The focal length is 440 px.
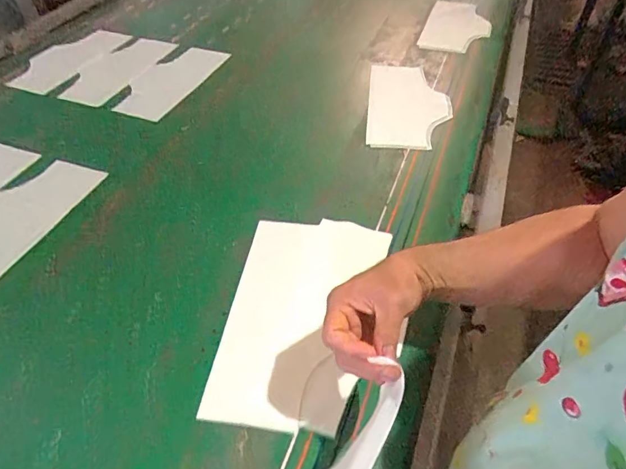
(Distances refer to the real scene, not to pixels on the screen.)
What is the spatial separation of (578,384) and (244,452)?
0.358 m

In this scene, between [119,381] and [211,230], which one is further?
[211,230]

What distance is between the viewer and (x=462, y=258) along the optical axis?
477mm

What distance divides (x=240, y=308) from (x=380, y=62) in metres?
0.803

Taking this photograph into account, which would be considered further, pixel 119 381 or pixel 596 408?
pixel 119 381

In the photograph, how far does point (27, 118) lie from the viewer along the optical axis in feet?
3.818

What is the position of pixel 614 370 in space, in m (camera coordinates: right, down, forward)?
(0.180, 0.081, 0.263)

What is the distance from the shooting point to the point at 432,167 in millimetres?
837

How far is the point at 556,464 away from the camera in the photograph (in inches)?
11.41

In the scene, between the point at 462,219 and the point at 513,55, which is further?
the point at 513,55

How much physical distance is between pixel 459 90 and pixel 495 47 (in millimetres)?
282

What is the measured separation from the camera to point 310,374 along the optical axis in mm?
541

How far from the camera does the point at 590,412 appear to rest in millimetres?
277

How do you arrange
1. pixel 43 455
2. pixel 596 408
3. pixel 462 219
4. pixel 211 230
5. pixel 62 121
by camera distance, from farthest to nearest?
1. pixel 62 121
2. pixel 462 219
3. pixel 211 230
4. pixel 43 455
5. pixel 596 408

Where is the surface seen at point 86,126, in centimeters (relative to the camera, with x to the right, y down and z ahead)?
(-60.0, -28.7, 116.4)

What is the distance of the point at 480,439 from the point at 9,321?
59.5 cm

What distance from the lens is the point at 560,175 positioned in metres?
2.476

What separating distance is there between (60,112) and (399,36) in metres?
0.916

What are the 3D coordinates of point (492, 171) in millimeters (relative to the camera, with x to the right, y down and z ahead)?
(339, -119, 833)

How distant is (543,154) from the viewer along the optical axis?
249.9cm

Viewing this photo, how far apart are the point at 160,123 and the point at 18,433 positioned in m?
0.689

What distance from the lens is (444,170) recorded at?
83.1 cm

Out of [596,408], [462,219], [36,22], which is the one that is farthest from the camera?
[36,22]
